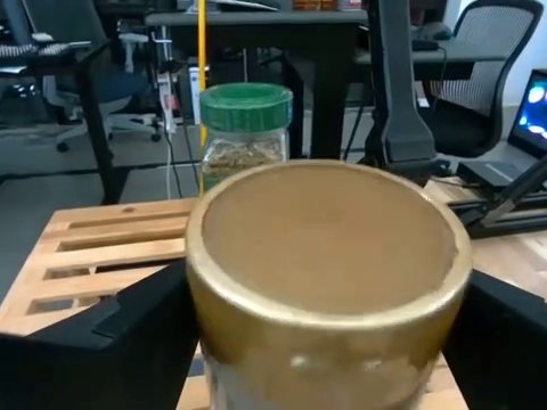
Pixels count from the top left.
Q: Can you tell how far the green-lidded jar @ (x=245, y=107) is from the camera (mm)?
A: 171 millimeters.
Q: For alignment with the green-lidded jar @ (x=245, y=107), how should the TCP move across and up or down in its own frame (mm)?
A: 24 millimeters left, 41 millimeters up.
